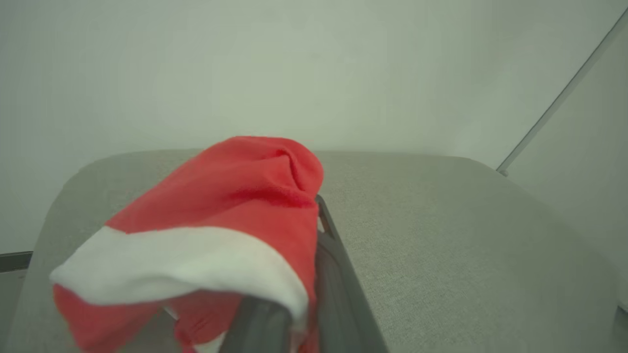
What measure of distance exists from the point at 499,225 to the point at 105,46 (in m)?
0.66

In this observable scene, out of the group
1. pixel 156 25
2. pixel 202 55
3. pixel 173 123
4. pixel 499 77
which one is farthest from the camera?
pixel 499 77

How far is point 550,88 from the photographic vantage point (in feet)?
2.15

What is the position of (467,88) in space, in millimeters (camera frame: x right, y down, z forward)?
(358, -250, 553)

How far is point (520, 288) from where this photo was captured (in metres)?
0.32

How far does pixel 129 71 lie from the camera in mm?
319

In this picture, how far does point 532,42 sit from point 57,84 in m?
0.90

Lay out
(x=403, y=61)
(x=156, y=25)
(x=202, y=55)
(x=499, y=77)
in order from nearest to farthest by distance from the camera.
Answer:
1. (x=156, y=25)
2. (x=202, y=55)
3. (x=403, y=61)
4. (x=499, y=77)

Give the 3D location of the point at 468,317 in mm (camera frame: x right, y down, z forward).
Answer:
(168, 135, 257)

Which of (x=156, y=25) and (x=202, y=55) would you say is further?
(x=202, y=55)

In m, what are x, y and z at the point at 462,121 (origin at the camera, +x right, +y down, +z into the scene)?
(0.392, -0.196, 0.628)

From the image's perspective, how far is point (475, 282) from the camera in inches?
11.87

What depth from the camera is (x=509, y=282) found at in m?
0.32

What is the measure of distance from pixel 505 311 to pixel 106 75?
1.966 feet

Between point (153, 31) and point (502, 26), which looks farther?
point (502, 26)

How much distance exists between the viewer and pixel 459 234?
36.6 cm

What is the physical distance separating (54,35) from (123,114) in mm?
117

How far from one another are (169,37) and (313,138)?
285 mm

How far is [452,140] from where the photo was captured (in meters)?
0.67

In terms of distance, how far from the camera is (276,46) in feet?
1.19

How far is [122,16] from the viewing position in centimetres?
27.8

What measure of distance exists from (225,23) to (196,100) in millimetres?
120

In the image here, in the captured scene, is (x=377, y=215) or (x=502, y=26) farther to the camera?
(x=502, y=26)
